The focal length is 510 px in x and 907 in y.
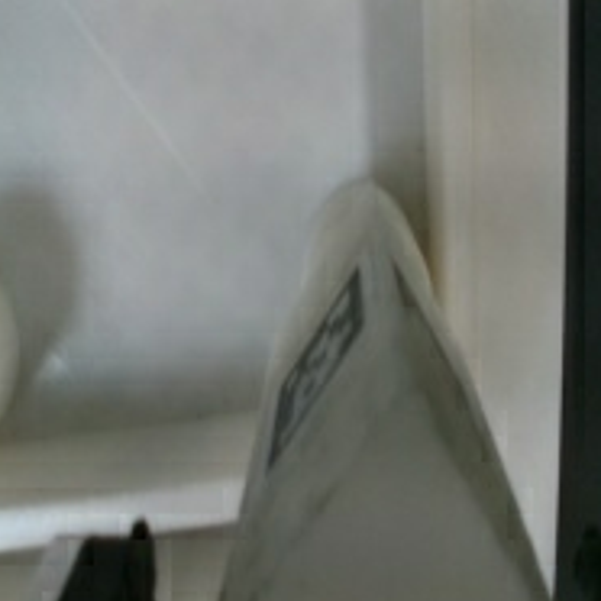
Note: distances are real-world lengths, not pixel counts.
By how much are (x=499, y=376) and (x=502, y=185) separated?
0.025 metres

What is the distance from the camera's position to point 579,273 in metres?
0.132

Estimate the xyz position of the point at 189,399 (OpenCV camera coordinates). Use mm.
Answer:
(-31, 15, 143)

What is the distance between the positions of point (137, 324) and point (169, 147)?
0.029 metres

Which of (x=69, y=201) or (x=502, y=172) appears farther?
(x=69, y=201)

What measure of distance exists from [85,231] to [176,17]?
0.039 metres

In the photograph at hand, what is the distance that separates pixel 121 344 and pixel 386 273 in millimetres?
89

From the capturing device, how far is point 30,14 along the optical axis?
0.130 metres

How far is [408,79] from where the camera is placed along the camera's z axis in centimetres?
12.7

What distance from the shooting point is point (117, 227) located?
0.447 feet

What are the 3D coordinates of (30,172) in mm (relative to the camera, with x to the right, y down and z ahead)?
(-69, -18, 135)

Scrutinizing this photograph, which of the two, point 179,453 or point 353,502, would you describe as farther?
point 179,453

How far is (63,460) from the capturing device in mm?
140

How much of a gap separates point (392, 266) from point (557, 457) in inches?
2.51

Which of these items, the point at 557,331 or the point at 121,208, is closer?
the point at 557,331

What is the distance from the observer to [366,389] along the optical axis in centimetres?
5.7

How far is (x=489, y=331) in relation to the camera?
112 millimetres

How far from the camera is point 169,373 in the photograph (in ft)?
0.465

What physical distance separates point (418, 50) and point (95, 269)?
0.089 m

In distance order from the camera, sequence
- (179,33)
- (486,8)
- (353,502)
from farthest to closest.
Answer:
(179,33) > (486,8) > (353,502)

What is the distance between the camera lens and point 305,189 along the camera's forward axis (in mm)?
132

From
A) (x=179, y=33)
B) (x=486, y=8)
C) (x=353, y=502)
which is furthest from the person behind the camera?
(x=179, y=33)

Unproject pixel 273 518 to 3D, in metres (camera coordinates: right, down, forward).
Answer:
(-0.003, 0.015, 0.062)
